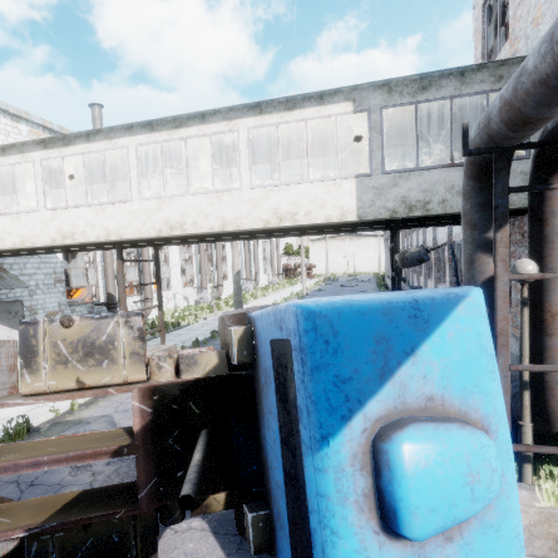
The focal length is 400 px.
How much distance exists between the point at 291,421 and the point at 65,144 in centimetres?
1094

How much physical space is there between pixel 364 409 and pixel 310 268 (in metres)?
77.6

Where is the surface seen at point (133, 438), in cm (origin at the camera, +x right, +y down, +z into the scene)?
(-175, 192, 467)

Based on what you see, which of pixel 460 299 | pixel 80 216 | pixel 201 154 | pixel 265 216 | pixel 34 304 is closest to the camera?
pixel 460 299

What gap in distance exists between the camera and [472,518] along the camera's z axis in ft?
10.5

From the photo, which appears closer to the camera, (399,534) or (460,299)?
(399,534)

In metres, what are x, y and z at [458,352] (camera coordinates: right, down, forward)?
(1.47, 0.62, 3.38)

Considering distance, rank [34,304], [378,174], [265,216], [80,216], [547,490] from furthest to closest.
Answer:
[34,304]
[80,216]
[265,216]
[378,174]
[547,490]

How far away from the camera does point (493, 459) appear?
3.06 m

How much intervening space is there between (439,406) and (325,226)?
761 centimetres

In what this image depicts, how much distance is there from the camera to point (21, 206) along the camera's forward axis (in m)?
18.4

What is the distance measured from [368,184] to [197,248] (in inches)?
1163

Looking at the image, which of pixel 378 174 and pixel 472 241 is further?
pixel 378 174

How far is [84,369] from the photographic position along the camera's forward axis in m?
4.57

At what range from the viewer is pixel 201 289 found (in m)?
35.9

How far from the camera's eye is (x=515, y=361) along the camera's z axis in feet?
35.0

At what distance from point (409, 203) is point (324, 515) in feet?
25.6

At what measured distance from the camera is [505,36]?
536 inches

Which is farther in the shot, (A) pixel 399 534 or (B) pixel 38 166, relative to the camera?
(B) pixel 38 166

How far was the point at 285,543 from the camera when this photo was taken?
12.6 feet

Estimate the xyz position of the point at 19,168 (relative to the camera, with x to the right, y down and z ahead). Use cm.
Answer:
(-1017, -430, 1527)

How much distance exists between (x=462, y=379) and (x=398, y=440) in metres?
0.88

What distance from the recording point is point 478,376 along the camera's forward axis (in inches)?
135
